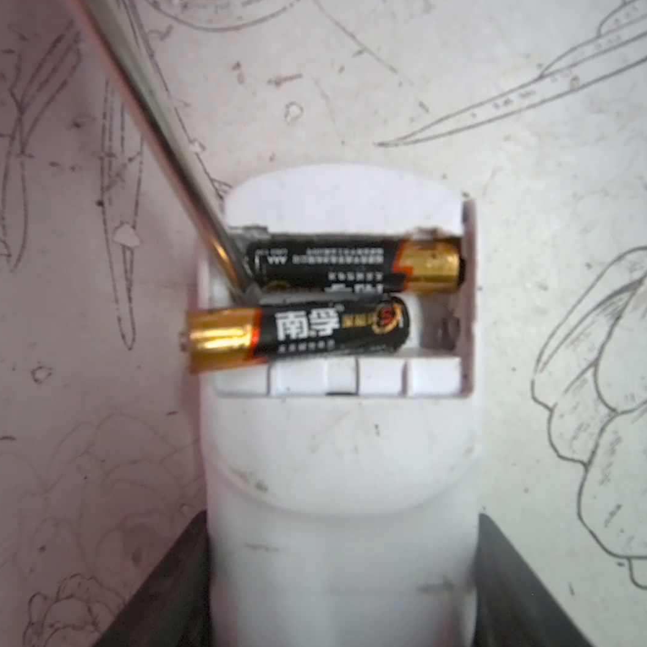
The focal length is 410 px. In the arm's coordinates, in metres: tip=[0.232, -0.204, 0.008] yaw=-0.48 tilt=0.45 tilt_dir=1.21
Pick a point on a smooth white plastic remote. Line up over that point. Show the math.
Smooth white plastic remote: at (337, 443)
Spot straight below the gripper: (338, 542)
Offset right in the picture ≈ 0.000 m
Offset up in the picture ≈ 0.027 m
Picture right, in the arm's axes = (cos(yaw), sin(yaw)) = (cos(-0.48), sin(-0.48)) = (0.887, -0.462)
Picture up, in the arm's axes = (-sin(yaw), cos(yaw)) = (0.462, 0.887)
Move = offset right * picture right + offset up * picture up = 0.000 * (0.887, -0.462) + 0.027 * (0.462, 0.887) = (0.012, 0.024) m
Target = tip + move = (0.232, -0.204) + (0.012, 0.024) = (0.244, -0.180) m
Distance to move = sqrt(0.012^2 + 0.024^2) = 0.027 m
Lined up already (within 0.02 m)? 0.027 >= 0.02, so no
